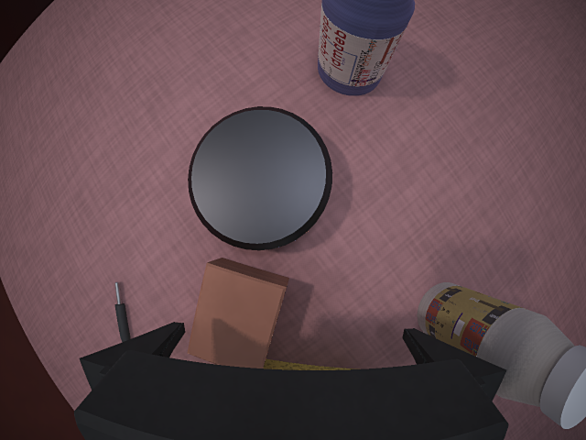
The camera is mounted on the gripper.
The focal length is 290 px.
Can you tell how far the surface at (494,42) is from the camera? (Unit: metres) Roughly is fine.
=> It's about 0.19 m away.
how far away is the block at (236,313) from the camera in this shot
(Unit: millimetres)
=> Maybe 154 mm.
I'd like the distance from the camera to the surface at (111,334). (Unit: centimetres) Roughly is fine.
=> That's 19 cm.
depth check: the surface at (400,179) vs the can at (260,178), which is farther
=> The surface at (400,179) is the more distant one.
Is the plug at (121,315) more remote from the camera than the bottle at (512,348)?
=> yes
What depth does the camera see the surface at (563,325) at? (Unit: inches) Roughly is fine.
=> Maybe 7 in.
